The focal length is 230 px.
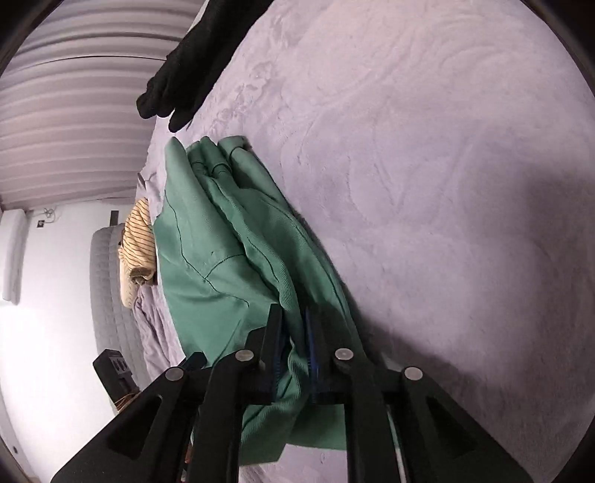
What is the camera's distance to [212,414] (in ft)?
0.15

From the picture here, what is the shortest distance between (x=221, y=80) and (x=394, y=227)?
0.29m

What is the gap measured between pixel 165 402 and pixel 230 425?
0.072ft

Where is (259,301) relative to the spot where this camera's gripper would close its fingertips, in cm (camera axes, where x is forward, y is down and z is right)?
(0.3, -0.8, -2.0)

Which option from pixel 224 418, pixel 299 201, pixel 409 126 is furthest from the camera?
pixel 299 201

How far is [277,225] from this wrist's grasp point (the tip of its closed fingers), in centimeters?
5.4

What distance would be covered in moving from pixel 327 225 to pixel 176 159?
6.03 inches

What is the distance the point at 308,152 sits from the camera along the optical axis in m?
0.12

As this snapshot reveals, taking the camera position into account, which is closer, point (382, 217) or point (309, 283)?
point (382, 217)

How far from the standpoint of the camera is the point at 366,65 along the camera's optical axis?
0.08 meters

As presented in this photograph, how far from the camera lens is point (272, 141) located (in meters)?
0.14

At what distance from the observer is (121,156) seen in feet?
4.46

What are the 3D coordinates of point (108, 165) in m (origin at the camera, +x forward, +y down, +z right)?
(1.364, -0.743, -1.545)

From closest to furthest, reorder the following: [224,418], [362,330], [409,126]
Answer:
[224,418]
[409,126]
[362,330]

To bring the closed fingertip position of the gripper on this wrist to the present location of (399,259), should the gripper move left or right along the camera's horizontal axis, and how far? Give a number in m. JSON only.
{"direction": "right", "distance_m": 0.042}

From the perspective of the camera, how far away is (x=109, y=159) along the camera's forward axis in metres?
1.32

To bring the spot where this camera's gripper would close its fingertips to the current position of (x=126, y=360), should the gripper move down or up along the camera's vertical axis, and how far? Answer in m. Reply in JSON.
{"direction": "down", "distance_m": 0.673}

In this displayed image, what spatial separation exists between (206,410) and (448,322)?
0.282ft

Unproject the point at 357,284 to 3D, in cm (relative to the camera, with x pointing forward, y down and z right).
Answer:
(10.4, 1.5, 3.1)

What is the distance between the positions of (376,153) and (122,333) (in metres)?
1.71

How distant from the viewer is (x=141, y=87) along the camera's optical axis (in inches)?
37.94

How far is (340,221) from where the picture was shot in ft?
0.36

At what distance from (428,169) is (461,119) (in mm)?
25

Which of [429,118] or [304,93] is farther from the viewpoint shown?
[304,93]

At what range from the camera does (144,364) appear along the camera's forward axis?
113.2cm

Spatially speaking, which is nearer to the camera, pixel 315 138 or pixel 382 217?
pixel 382 217

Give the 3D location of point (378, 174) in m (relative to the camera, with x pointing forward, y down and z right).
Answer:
(0.088, -0.033, 0.036)
